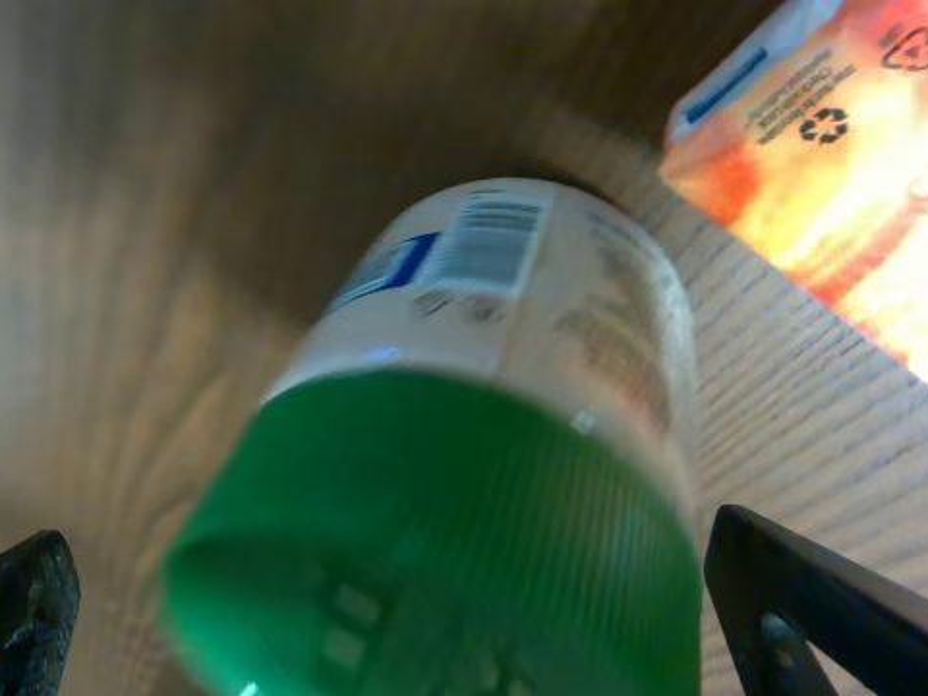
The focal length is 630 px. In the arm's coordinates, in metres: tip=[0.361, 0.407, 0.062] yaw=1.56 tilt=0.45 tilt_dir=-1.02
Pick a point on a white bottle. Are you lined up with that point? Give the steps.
White bottle: pixel (538, 312)
Going straight down, the gripper lands at: (493, 322)
Error right in the image ≈ 0.014 m
Error up in the image ≈ 0.036 m
Image right, in the arm's axes = (cos(yaw), sin(yaw)) = (cos(1.56), sin(1.56)) = (0.011, 1.000)
Image up, in the arm's axes = (-sin(yaw), cos(yaw)) = (-1.000, 0.011)
Move = error right * image right + error up * image up = 0.014 * (0.011, 1.000) + 0.036 * (-1.000, 0.011) = (-0.036, 0.014) m
Goal = tip + move = (0.361, 0.407) + (-0.036, 0.014) = (0.325, 0.421) m
Length of the move = sqrt((-0.036)^2 + 0.014^2) = 0.039 m
Lined up (within 0.02 m)? 0.039 >= 0.02, so no
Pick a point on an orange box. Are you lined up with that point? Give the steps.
Orange box: pixel (847, 136)
Going straight down, the gripper lands at: (493, 322)
Error right in the image ≈ 0.045 m
Error up in the image ≈ 0.058 m
Image right, in the arm's axes = (cos(yaw), sin(yaw)) = (cos(1.56), sin(1.56)) = (0.011, 1.000)
Image up, in the arm's axes = (-sin(yaw), cos(yaw)) = (-1.000, 0.011)
Move = error right * image right + error up * image up = 0.045 * (0.011, 1.000) + 0.058 * (-1.000, 0.011) = (-0.058, 0.046) m
Goal = tip + move = (0.361, 0.407) + (-0.058, 0.046) = (0.303, 0.453) m
Length of the move = sqrt((-0.058)^2 + 0.046^2) = 0.074 m
Lined up (within 0.02 m)? 0.074 >= 0.02, so no
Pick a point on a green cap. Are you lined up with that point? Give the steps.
Green cap: pixel (422, 542)
Going straight down, the gripper lands at: (493, 322)
Error right in the image ≈ 0.011 m (measured parallel to the ground, though from here the point appears left of the landing spot)
Error up in the image ≈ 0.032 m (measured parallel to the ground, though from here the point appears below the landing spot)
Image right, in the arm's axes = (cos(yaw), sin(yaw)) = (cos(1.56), sin(1.56)) = (0.011, 1.000)
Image up, in the arm's axes = (-sin(yaw), cos(yaw)) = (-1.000, 0.011)
Move = error right * image right + error up * image up = 0.011 * (0.011, 1.000) + 0.032 * (-1.000, 0.011) = (-0.032, 0.011) m
Goal = tip + move = (0.361, 0.407) + (-0.032, 0.011) = (0.329, 0.418) m
Length of the move = sqrt((-0.032)^2 + 0.011^2) = 0.034 m
Lined up (within 0.02 m)? 0.034 >= 0.02, so no
